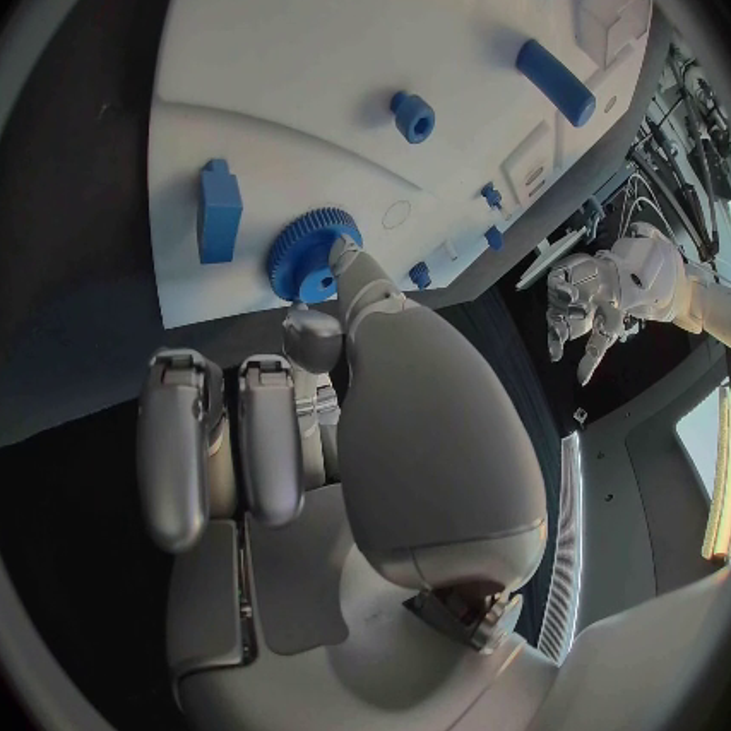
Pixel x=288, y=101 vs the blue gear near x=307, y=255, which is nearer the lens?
Pixel x=288, y=101.
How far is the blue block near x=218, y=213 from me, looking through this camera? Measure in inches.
Around 2.1in.
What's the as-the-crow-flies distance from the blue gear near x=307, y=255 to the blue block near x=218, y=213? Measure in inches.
Around 2.4in.
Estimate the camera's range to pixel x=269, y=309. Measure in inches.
Around 6.6in.
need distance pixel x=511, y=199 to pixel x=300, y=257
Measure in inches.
Around 9.6in.
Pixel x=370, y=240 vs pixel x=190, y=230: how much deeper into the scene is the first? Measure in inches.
Around 3.2in.
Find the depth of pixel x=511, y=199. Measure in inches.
Around 8.1in.
